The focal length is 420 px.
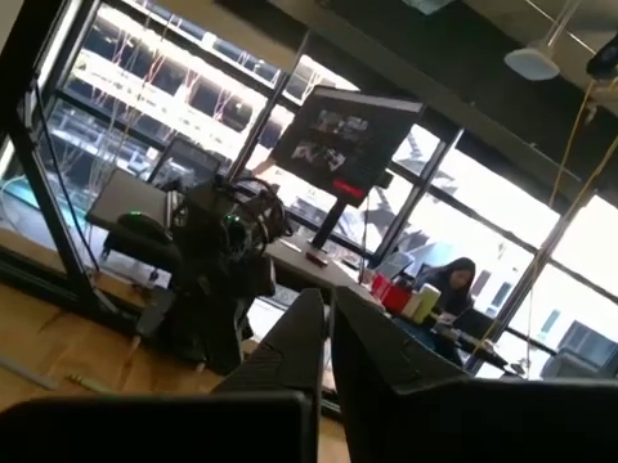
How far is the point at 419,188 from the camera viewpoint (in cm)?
376.5

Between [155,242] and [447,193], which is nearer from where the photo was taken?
[155,242]

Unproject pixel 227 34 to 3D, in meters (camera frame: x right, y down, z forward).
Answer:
(-0.618, -1.484, 3.099)

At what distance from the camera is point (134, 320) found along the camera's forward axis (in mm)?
651

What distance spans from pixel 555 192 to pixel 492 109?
96.8 centimetres

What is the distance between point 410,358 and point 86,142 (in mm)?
3570

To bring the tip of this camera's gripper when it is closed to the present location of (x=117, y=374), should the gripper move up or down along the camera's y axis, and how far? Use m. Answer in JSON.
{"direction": "down", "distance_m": 0.173}

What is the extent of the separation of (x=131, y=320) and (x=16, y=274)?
18.1 centimetres

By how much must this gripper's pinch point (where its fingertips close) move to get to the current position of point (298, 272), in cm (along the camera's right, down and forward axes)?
(-3.5, 9.0, 101.4)

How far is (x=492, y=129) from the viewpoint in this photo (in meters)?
3.565

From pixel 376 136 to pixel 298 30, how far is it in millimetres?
2428

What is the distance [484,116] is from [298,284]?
118.21 inches

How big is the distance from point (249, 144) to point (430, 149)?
1578 mm

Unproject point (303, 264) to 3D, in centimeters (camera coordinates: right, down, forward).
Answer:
(-1.9, 9.4, 119.6)

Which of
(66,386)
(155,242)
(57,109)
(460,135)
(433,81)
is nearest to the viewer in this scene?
(66,386)

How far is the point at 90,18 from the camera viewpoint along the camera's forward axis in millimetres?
2937

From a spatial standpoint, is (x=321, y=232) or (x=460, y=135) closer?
(x=321, y=232)

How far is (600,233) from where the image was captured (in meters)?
4.010

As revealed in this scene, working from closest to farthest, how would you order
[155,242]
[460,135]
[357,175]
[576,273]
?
[155,242] < [357,175] < [460,135] < [576,273]

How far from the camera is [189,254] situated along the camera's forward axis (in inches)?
21.54

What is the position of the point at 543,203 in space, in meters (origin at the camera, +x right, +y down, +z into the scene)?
(2.138, -0.252, 3.944)

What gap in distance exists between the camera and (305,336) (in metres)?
0.075

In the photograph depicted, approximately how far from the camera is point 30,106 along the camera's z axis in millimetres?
556

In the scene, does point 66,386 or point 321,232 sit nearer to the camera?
point 66,386

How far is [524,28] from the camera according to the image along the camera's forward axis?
3.244 metres

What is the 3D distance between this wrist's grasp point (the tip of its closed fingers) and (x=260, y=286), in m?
0.446

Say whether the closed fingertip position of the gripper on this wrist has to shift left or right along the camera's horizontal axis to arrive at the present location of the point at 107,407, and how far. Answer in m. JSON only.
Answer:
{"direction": "left", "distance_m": 0.020}
